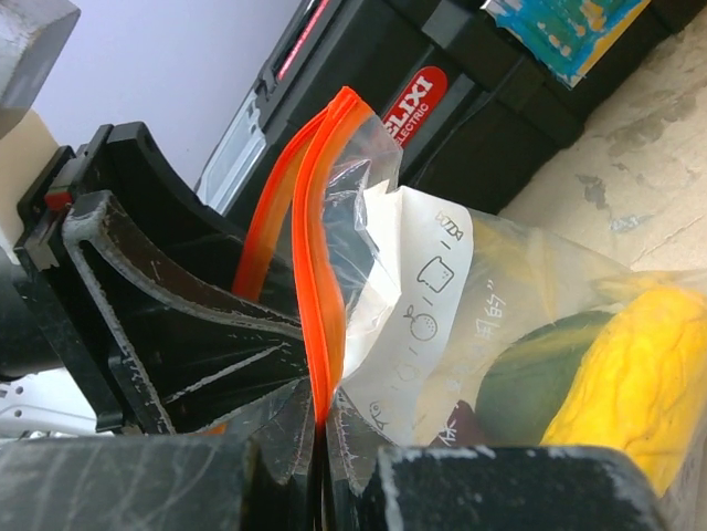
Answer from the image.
farther target (the spot at (60,366), the spot at (549,322)): the spot at (549,322)
farther target (the spot at (177,303), the spot at (625,337)): the spot at (625,337)
farther target (the spot at (439,180), the spot at (529,374)): the spot at (439,180)
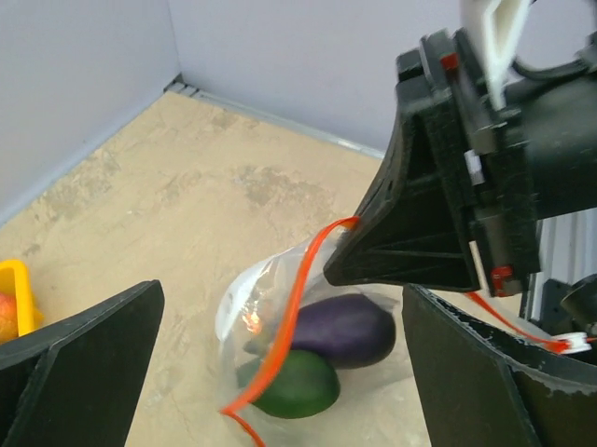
farther target (the spot at (430,358), the spot at (63,252)): the spot at (63,252)
farther target (the spot at (68,311), the spot at (108,73)): the spot at (108,73)
farther target (the spot at (251,103), the spot at (320,237)): the spot at (251,103)
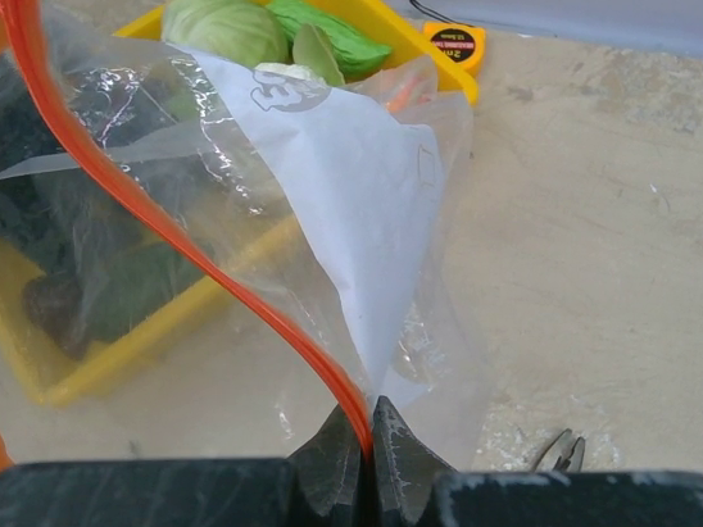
farther target (the spot at (340,423), the spot at (607,304)): the spot at (607,304)
farther target (the spot at (667,81), the spot at (457,307)): the spot at (667,81)
